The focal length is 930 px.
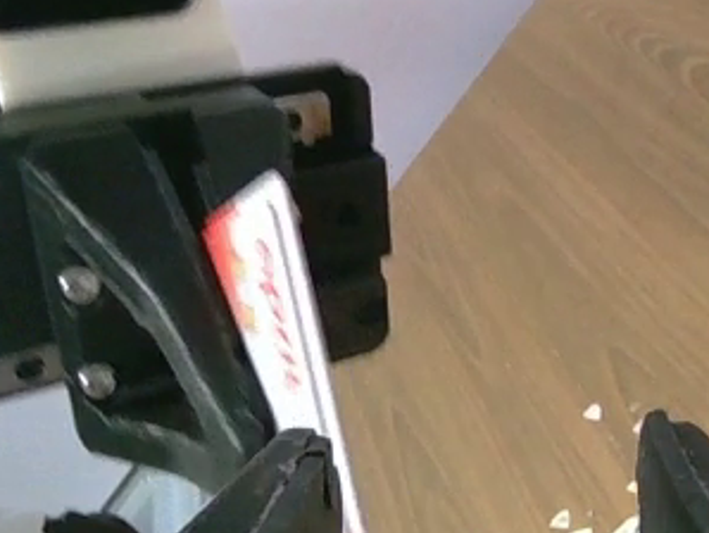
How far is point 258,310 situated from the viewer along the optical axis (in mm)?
133

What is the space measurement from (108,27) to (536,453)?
0.349 meters

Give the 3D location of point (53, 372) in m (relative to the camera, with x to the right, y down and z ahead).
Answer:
(-0.063, 0.022, 0.213)

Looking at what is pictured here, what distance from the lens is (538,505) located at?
1.496 ft

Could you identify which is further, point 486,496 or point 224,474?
point 486,496

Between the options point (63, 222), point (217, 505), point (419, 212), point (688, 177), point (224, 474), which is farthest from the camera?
point (419, 212)

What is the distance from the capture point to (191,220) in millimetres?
172

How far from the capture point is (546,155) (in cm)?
59.3

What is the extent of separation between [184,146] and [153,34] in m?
0.026

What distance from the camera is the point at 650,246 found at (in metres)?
0.469

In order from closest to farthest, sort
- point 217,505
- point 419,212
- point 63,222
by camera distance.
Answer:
1. point 217,505
2. point 63,222
3. point 419,212

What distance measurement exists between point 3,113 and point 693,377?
31.9 cm

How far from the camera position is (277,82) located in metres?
0.210

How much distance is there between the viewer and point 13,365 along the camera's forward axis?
209 mm

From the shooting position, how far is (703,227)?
443 mm

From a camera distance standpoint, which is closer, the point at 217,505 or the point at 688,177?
the point at 217,505

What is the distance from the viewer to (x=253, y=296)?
0.134 meters

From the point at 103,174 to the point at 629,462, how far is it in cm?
31.7

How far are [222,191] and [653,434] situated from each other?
10.3cm

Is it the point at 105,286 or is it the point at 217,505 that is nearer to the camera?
the point at 217,505

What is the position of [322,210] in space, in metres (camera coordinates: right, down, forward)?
(-0.007, -0.013, 0.217)

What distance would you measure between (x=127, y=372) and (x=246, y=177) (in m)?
0.045

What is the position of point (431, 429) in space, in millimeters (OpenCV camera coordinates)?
(46, 94, 557)
